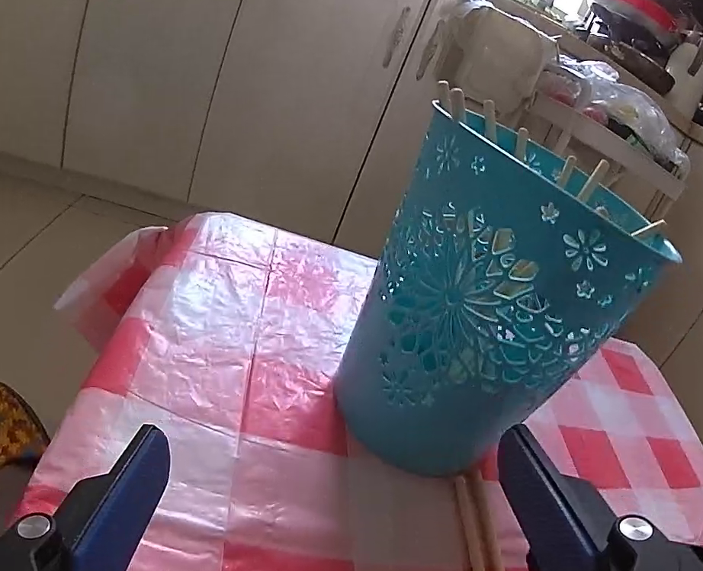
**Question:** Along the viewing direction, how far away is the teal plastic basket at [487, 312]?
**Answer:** about 17.1cm

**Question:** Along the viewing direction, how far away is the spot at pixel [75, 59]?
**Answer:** about 87.9cm

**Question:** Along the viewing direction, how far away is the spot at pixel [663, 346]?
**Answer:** about 90.8cm

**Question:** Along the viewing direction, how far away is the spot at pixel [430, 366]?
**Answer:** about 19.4cm

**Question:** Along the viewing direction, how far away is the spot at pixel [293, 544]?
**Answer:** about 17.1cm

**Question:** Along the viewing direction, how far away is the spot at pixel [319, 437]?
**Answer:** about 22.4cm

